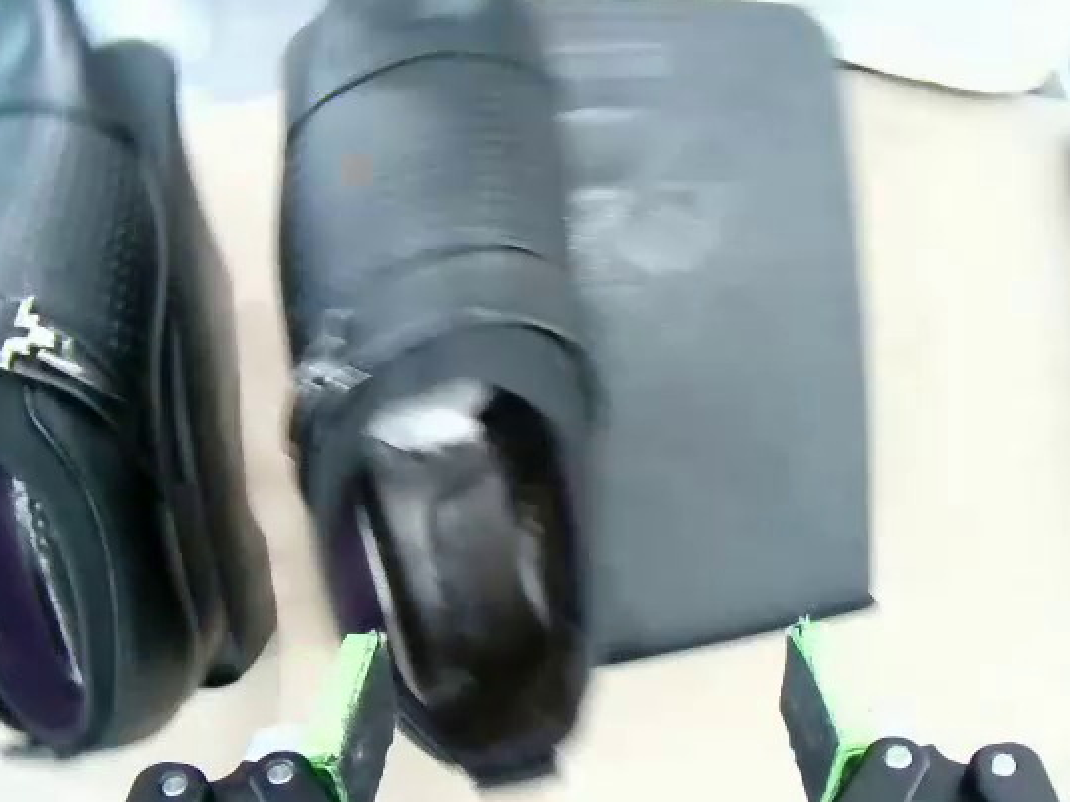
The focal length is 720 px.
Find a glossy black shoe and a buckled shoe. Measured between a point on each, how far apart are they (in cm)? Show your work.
Glossy black shoe: pixel (446, 362), depth ≈ 14.9 cm
Buckled shoe: pixel (66, 362), depth ≈ 16.0 cm
Difference across the image ≈ 10.9 cm
Depth difference = 16.0 - 14.9 = 1.1 cm
Distance = sqrt(difference across the image^2 + depth difference^2) = sqrt(10.9^2 + 1.1^2) = 11.0 cm
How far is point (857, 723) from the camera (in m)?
0.099
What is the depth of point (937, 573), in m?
0.351
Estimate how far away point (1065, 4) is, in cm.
41.8
